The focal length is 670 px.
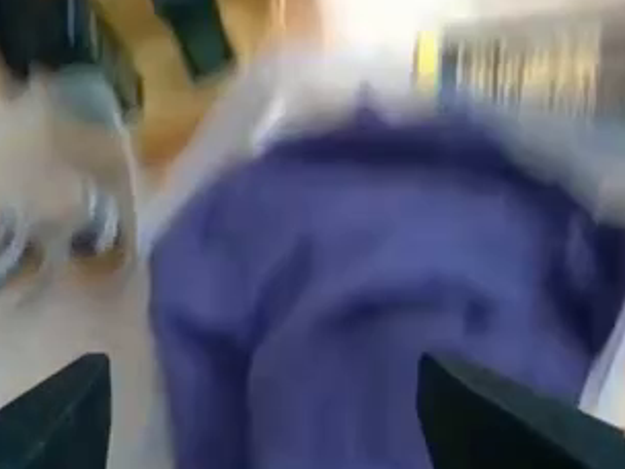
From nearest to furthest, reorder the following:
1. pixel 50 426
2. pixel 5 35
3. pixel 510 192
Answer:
pixel 50 426, pixel 5 35, pixel 510 192

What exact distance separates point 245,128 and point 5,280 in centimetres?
15.0

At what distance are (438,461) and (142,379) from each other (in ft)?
0.79

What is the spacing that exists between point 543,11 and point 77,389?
0.38 meters

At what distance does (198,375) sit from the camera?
233mm

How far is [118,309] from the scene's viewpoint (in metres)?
0.34

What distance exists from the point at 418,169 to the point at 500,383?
18.8 cm

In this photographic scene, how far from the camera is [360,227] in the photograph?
0.25 m

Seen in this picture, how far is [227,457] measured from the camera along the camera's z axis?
0.22 meters

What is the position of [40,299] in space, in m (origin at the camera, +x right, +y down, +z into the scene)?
(-0.152, 0.036, 0.353)

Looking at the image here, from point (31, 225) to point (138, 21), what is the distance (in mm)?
172

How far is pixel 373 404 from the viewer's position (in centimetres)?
21.3

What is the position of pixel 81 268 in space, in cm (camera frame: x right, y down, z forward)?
(-11.7, 1.7, 32.5)

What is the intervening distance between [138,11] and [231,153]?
15.3 centimetres

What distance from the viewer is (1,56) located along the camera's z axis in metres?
0.19

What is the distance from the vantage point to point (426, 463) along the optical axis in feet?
0.67

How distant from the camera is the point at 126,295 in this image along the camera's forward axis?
0.34 metres

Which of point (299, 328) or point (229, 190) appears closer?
point (299, 328)

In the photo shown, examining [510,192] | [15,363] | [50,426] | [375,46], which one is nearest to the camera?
[50,426]

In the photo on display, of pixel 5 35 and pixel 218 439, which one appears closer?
pixel 5 35

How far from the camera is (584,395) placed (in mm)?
231

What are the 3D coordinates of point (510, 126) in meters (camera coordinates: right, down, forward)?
(0.084, -0.046, 0.310)

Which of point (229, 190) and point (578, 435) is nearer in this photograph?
point (578, 435)
